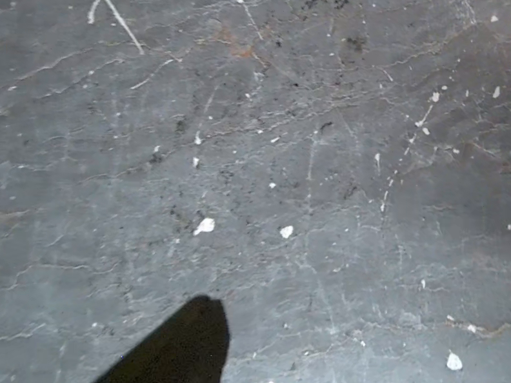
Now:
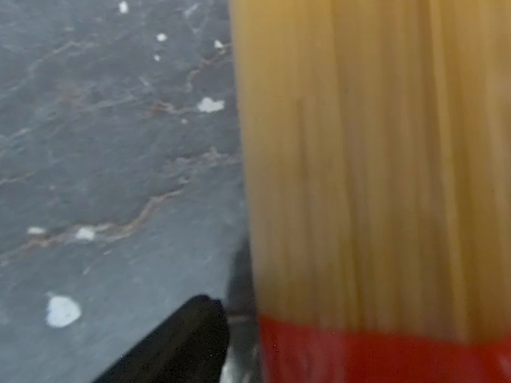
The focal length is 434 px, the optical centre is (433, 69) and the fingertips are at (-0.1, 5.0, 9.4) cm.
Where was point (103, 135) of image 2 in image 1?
[488, 284]
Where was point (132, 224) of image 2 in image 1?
[493, 332]
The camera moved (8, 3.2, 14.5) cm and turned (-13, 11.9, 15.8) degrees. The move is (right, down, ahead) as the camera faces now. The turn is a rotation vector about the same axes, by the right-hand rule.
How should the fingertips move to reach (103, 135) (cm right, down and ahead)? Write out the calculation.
Match in image 1: (488, 284)
Lens distortion: small
Corrected for the turn = (488, 284) rotated by (13, -11.9, -15.8) degrees = (436, 162)
Parallax in x = 436 - 103 = 333 px
Pixels from centre = 436 - 433 = 3 px
Depth = (focal length * move right - pixels from centre * move ahead) / parallax = (434 * 8 - 3 * 14.5) / 333 = (3472 - 43.5) / 333 = 3428.5 / 333 = 10.3 cm
Right of the camera = (x - centre x) * depth / focal length = (103 - 433) * 10.3 / 434 = -7.8 cm
Down from the camera = (y - centre y) * depth / focal length = (135 - 69) * 10.3 / 434 = 1.6 cm
From the fingertips = (right, down, depth) - fingertips = (-7.8, 1.6, 10.3) - (-0.1, 5.0, 9.4) = (-7.7, -3.4, 0.9) cm
Is that point where the fingertips would close? no
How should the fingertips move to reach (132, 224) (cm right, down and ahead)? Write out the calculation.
Match in image 1: (493, 332)
Lens distortion: small
Corrected for the turn = (493, 332) rotated by (13, -11.9, -15.8) degrees = (451, 198)
Parallax in x = 451 - 132 = 319 px
Pixels from centre = 451 - 433 = 18 px
Depth = (focal length * move right - pixels from centre * move ahead) / parallax = (434 * 8 - 18 * 14.5) / 319 = (3472 - 261) / 319 = 3211 / 319 = 10.1 cm
Right of the camera: about -7.0 cm
Down from the camera: about 3.4 cm
From the fingertips = (right, down, depth) - fingertips = (-7.0, 3.4, 10.1) - (-0.1, 5.0, 9.4) = (-6.9, -1.6, 0.7) cm
Is that point where the fingertips would close? no
